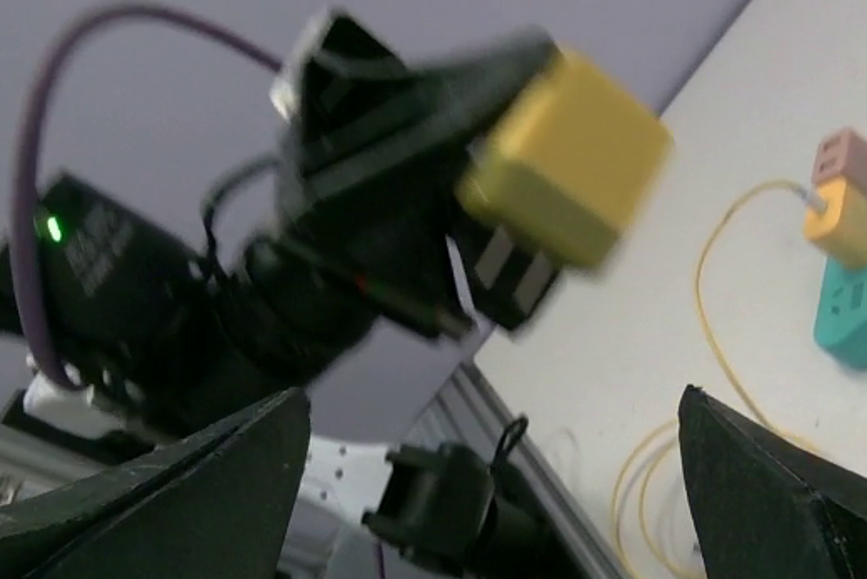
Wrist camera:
Q1. Distance between end-effector fingertips and the plug near 842,221? Reply in plain English.
A1. 33.1cm, roughly.

